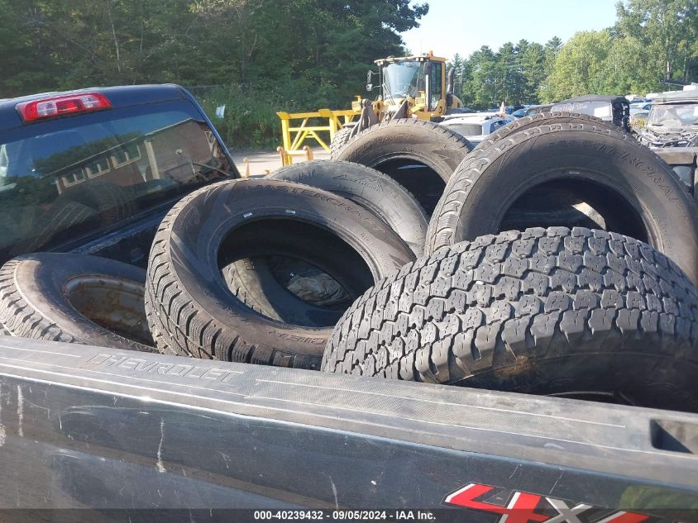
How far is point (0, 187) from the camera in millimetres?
2800

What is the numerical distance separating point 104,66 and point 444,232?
29027mm

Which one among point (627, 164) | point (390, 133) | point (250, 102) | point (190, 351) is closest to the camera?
point (190, 351)

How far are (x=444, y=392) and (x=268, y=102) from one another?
1295 inches

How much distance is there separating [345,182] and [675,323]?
234 cm

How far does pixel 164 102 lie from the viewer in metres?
3.59

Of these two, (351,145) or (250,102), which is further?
(250,102)

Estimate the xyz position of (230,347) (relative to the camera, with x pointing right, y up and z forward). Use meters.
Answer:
(-0.42, -0.30, 2.21)

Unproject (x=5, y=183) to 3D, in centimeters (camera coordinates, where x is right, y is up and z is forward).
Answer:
(-156, 36, 283)

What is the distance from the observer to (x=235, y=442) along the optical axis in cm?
129

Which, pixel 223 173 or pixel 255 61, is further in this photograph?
pixel 255 61

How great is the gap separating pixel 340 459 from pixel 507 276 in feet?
2.00

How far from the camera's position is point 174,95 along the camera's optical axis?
3671mm

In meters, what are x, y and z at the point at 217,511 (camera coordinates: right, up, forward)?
(-0.28, -0.54, 1.36)

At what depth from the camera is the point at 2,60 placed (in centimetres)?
2590

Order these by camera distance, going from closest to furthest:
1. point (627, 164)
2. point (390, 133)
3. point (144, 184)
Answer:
point (627, 164) < point (144, 184) < point (390, 133)

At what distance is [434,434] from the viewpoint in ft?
3.67

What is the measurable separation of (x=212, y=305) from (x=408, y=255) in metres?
1.03

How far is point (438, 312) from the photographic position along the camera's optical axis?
152 cm

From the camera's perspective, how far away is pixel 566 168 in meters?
2.87

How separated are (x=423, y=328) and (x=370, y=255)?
1453mm

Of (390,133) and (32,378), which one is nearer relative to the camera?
(32,378)

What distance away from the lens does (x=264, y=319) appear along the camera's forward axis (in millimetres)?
2437
